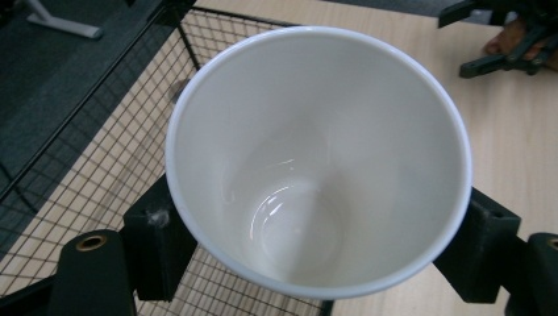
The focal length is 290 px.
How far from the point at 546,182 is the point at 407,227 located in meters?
0.355

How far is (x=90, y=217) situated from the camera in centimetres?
33.1

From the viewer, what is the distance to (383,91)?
7.5 cm

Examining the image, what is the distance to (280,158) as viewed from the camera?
117 millimetres

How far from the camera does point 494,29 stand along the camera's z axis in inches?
16.74

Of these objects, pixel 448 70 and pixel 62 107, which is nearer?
pixel 448 70

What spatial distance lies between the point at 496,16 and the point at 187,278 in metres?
0.477

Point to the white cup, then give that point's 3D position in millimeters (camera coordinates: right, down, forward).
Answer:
(316,165), at (16, 3, 121)

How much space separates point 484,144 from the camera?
33.8 cm

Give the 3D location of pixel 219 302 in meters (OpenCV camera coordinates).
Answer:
(-0.058, 0.143, 0.279)

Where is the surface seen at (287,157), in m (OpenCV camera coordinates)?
(0.004, 0.000, 0.117)

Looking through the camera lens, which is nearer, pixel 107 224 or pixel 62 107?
pixel 107 224

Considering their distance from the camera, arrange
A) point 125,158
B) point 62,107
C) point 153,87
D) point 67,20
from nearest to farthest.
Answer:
point 125,158 → point 153,87 → point 62,107 → point 67,20

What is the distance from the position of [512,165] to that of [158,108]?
1.492 ft

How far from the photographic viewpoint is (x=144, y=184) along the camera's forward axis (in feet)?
1.141

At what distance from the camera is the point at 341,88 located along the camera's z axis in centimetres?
8.2

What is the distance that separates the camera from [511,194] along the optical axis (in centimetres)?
30.7
